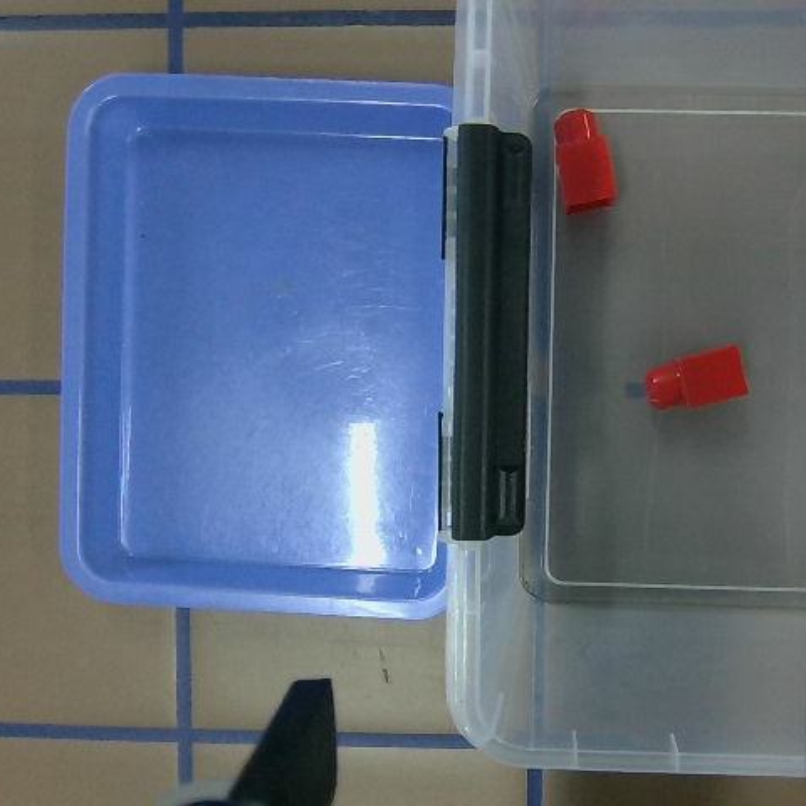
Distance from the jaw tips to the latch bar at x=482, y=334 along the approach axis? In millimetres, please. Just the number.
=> 184
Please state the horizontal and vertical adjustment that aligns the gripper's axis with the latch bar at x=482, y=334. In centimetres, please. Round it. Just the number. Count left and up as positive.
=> (3, 7)
